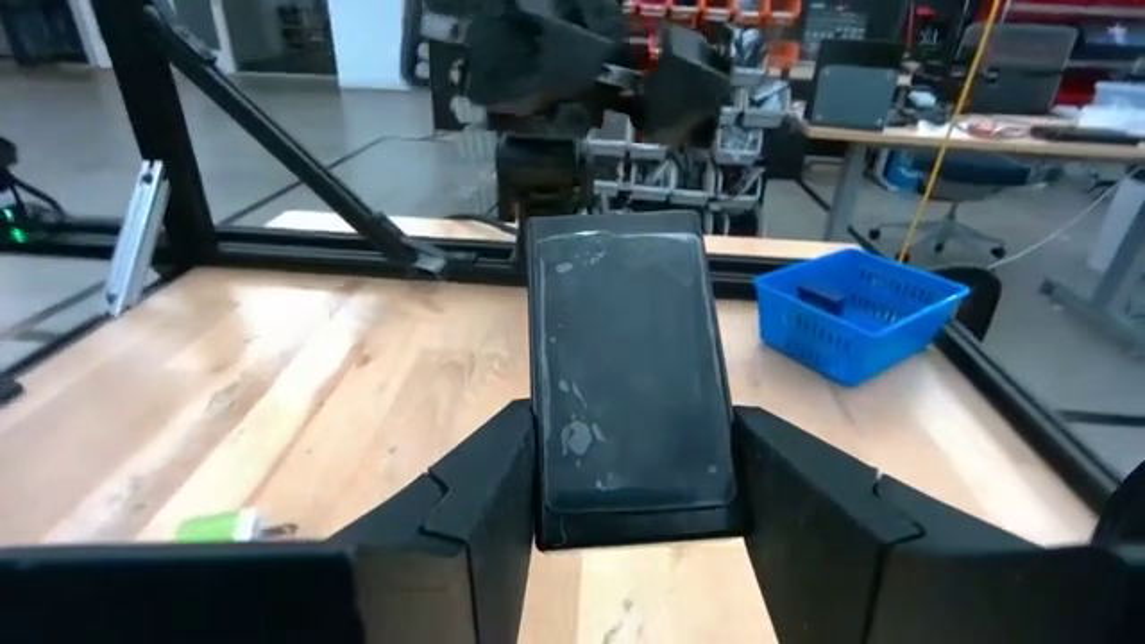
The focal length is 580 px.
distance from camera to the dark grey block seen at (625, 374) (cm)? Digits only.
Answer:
9.8
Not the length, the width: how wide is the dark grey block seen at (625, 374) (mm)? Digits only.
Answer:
33
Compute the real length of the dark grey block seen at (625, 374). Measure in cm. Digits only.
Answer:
5.8
